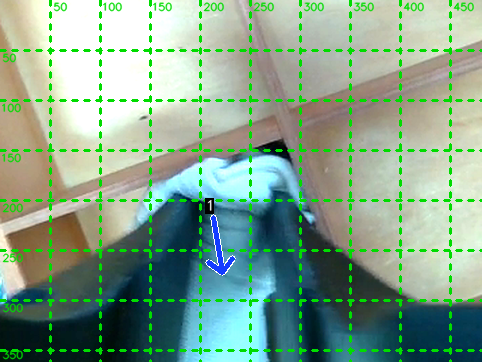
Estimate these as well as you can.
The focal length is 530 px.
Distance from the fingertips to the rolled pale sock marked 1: 1.9cm.
